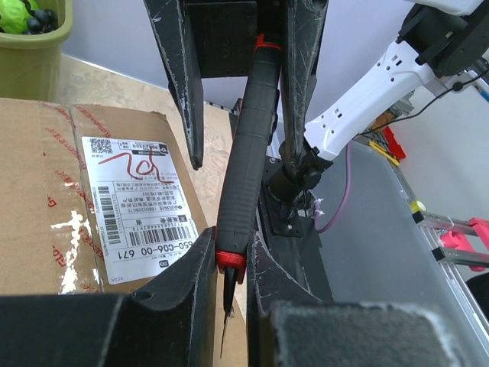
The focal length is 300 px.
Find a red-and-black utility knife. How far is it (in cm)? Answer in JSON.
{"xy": [260, 99], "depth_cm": 14.7}
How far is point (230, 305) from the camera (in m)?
0.120
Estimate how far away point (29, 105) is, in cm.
23.8
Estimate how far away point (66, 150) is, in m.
0.229
